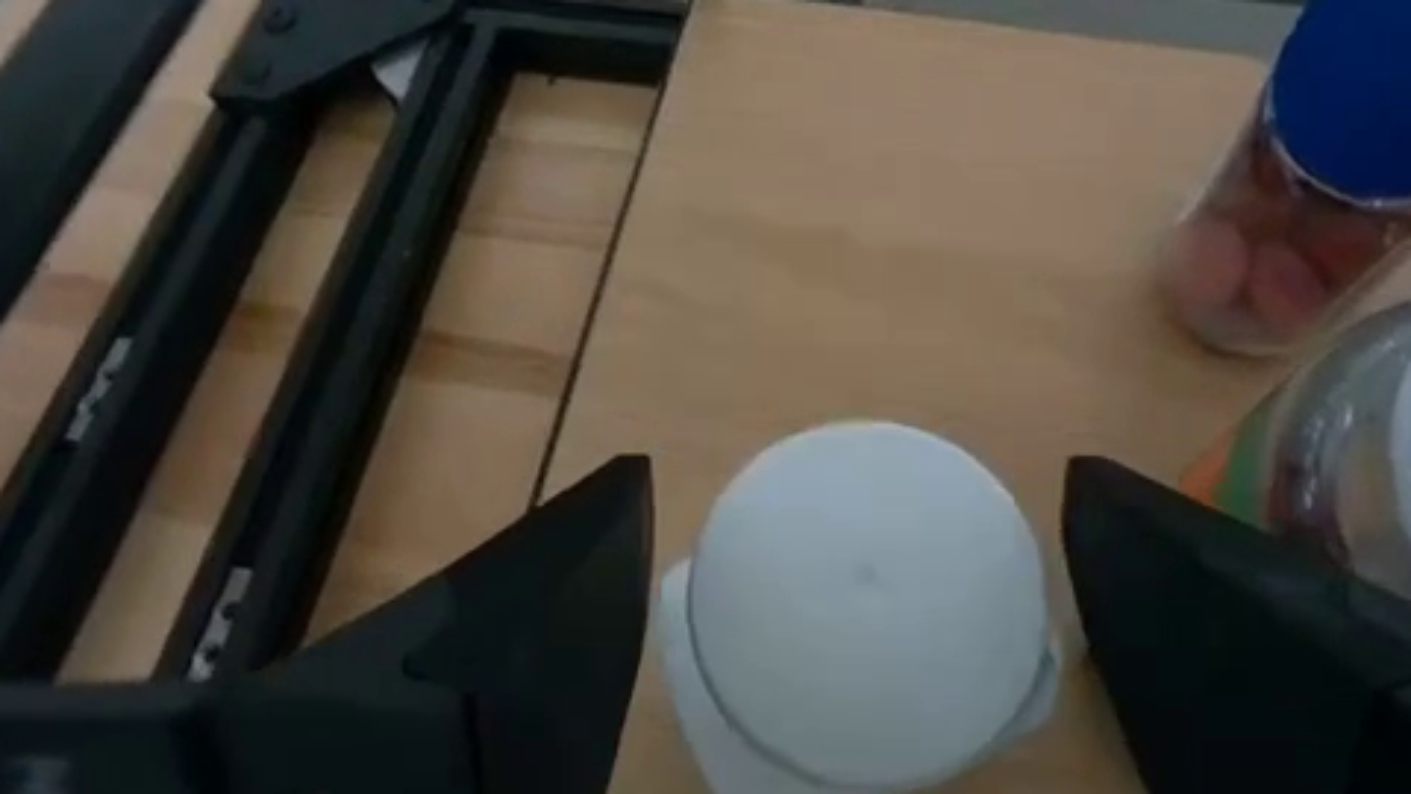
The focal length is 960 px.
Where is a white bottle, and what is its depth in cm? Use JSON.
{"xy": [859, 654], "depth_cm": 9.4}
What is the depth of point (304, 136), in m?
0.290
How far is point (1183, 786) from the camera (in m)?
0.082
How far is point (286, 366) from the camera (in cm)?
23.8
